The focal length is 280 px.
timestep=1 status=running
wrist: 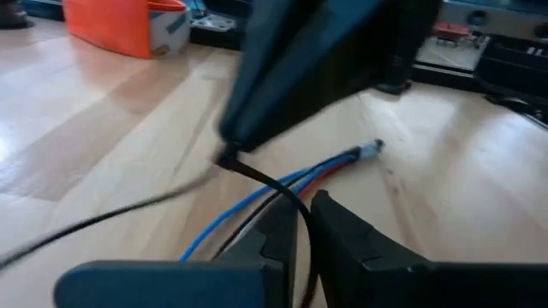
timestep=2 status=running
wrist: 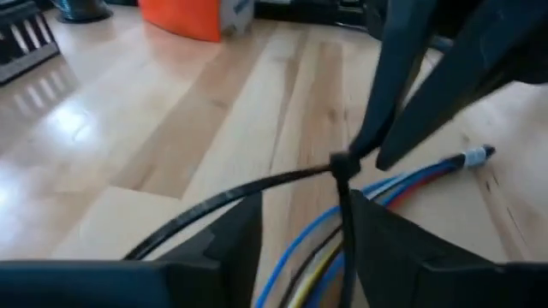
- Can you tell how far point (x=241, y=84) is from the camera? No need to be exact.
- 0.25 m
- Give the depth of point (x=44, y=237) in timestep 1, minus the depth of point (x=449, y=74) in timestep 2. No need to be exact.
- 0.03 m
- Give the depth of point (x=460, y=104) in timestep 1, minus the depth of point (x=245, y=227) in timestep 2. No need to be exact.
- 0.29 m
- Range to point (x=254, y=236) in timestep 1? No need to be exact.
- 0.07 m
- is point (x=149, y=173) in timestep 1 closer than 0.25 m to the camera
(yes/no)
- yes
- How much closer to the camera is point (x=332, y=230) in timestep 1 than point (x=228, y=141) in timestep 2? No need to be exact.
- 0.12 m
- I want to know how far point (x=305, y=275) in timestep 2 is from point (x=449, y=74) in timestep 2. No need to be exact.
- 0.10 m
